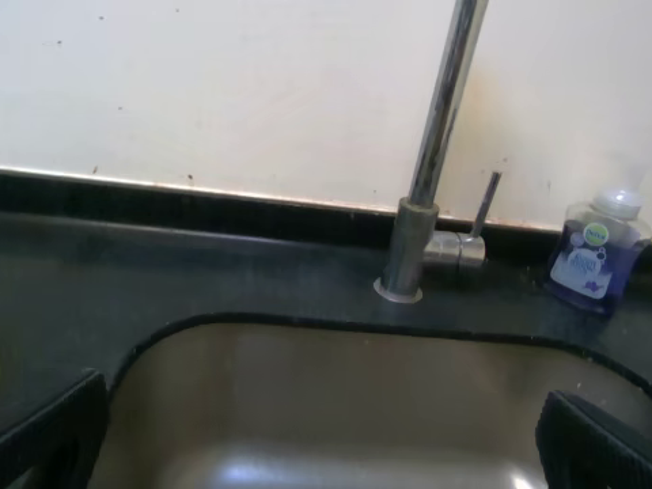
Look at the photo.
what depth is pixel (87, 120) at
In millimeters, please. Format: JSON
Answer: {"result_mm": 444}
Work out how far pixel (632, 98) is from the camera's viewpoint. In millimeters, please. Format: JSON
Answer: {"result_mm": 459}
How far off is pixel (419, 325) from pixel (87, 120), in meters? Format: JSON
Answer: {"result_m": 0.380}
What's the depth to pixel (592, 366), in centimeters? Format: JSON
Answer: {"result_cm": 39.0}
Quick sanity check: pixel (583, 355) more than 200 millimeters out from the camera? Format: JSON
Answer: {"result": true}
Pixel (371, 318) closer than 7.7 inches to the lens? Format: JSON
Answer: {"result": false}
